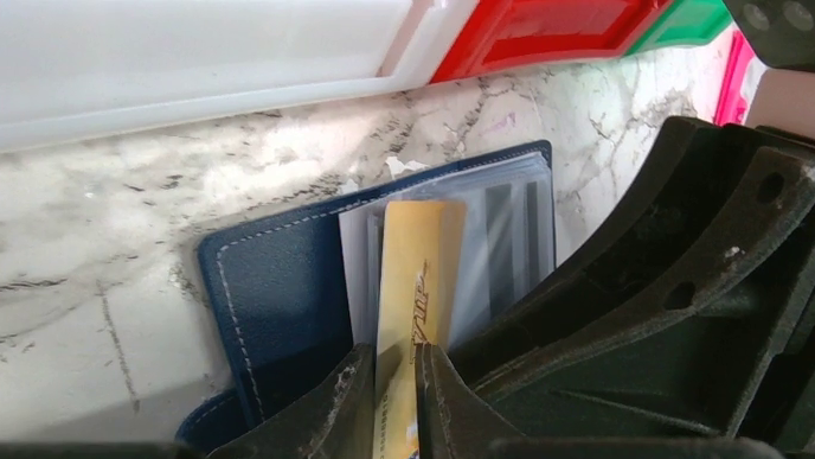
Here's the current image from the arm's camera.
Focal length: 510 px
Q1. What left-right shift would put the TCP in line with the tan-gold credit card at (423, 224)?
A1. Looks like 0.8 cm right.

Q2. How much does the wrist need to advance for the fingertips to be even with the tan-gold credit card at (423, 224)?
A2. 3.5 cm in the pointing direction.

